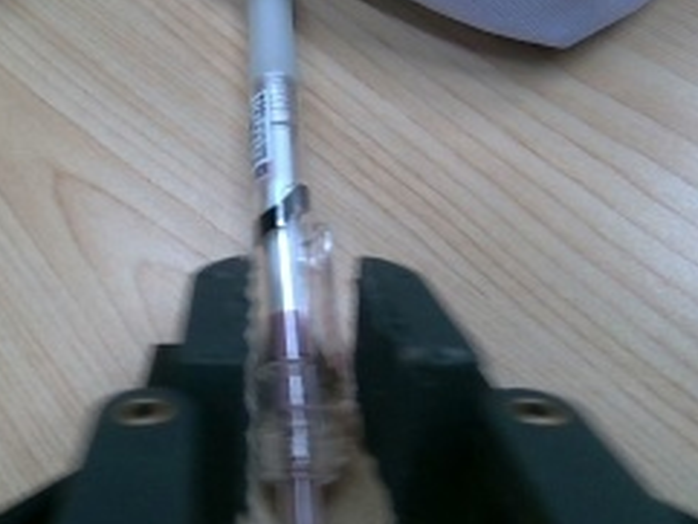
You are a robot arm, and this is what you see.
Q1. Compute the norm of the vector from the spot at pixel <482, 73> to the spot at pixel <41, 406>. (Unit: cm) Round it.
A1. 13

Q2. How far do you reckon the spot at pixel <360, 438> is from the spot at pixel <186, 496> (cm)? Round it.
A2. 4

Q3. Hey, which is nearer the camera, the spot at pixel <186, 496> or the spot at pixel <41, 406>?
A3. spot at pixel <186, 496>

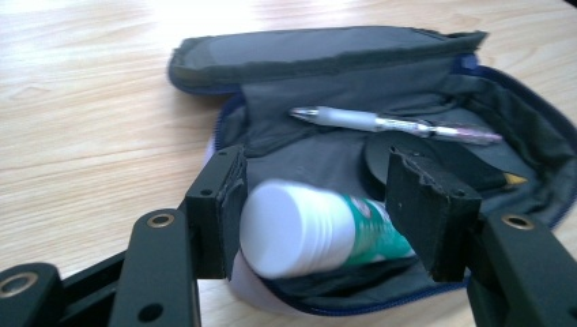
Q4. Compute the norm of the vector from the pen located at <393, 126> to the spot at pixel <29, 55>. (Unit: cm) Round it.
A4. 27

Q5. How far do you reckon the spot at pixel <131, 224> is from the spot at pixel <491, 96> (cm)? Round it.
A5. 25

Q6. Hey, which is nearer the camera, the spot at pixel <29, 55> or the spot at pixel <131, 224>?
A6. spot at pixel <131, 224>

